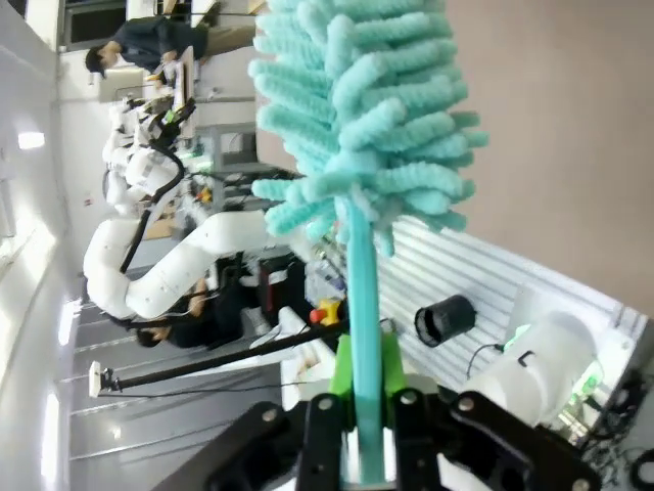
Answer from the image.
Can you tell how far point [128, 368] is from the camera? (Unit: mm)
about 3622 millimetres
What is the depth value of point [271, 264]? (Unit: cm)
about 241.3 centimetres
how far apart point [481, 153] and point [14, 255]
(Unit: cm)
about 368.1 centimetres
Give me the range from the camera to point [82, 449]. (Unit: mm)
about 2496 millimetres
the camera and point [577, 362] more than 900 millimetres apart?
no
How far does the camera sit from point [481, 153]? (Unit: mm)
about 454 millimetres
